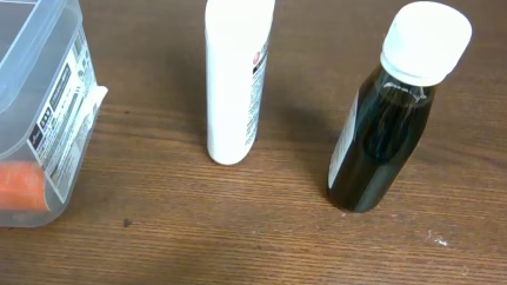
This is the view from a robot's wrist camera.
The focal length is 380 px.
Prompt: After a horizontal flip of the image, would the white bottle at x=235, y=83 sit on the left side of the white cap at x=428, y=35?
Response: no

Prompt: Rotate the picture 90 degrees clockwise. Does the white cap at x=428, y=35 end up above or below the white bottle at x=235, y=83?
Response: below

